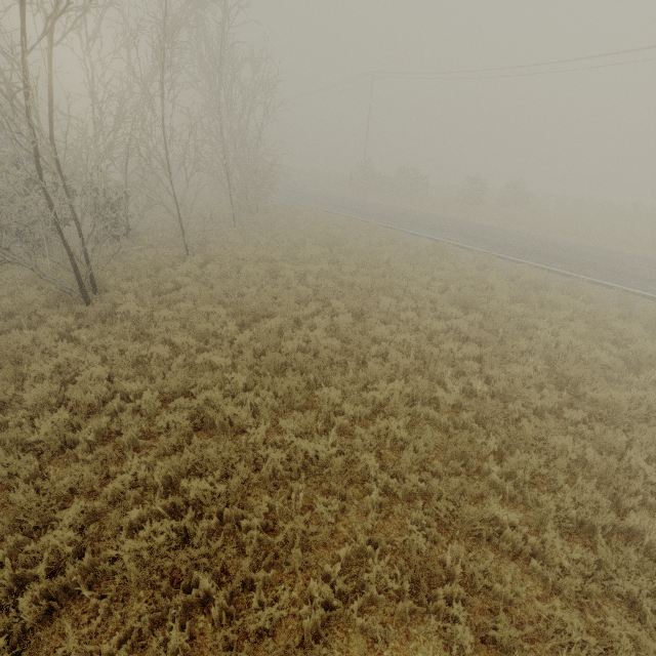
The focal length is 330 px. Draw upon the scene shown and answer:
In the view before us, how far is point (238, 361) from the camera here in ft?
25.3

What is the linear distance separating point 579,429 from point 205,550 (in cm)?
690

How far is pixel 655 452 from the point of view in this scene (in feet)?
19.0

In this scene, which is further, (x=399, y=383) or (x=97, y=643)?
(x=399, y=383)

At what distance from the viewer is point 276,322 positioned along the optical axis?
9164mm

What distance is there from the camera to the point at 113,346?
819cm

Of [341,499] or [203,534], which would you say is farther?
[341,499]

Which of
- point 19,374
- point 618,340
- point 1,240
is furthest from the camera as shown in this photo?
point 618,340

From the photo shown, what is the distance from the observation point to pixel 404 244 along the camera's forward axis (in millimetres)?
17875

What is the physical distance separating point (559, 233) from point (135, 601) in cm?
2860

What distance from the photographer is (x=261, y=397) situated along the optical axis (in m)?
6.84

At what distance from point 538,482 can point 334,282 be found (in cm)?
921

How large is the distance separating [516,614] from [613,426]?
4640mm

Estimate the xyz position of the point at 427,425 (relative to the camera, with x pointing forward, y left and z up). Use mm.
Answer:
(6301, -1920, -1880)

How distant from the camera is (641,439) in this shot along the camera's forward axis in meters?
6.10

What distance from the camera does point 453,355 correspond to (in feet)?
29.6

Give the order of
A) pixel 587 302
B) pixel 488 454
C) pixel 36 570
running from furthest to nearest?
pixel 587 302, pixel 488 454, pixel 36 570

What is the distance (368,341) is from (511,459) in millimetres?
3940

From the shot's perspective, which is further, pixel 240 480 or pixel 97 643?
pixel 240 480

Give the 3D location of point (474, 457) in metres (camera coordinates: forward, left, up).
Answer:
(5.51, -2.45, -2.18)

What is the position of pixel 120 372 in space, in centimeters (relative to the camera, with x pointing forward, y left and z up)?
(734, 464, -100)
